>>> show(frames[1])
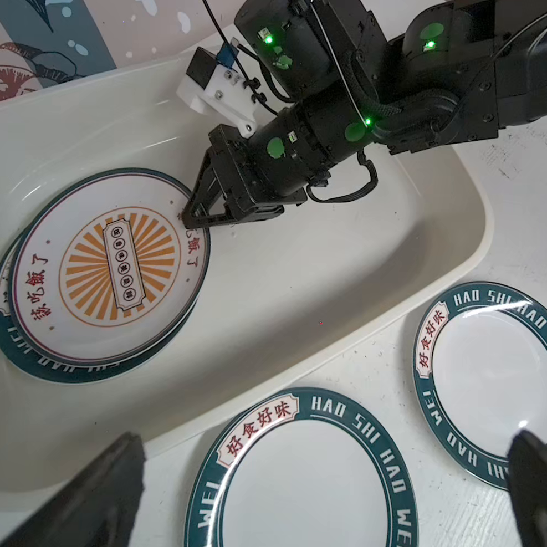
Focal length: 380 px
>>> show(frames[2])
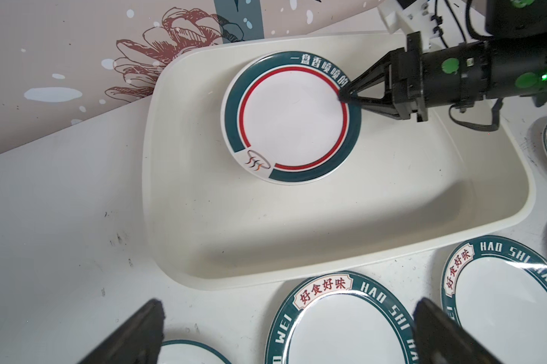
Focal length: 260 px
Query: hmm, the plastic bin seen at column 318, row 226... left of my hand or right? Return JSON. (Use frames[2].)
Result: {"estimate": "right"}
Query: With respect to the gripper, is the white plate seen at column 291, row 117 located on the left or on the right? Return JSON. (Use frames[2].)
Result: {"estimate": "right"}
